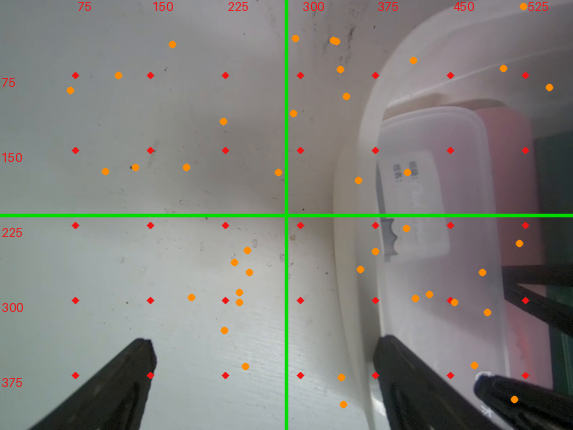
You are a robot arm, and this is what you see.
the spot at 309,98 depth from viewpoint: 17.1 cm.
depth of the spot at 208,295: 16.3 cm.
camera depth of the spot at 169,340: 15.9 cm.
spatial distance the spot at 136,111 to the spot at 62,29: 6.3 cm.
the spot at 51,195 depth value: 14.0 cm.
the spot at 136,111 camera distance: 14.8 cm.
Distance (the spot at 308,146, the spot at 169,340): 15.8 cm.
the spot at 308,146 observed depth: 17.2 cm.
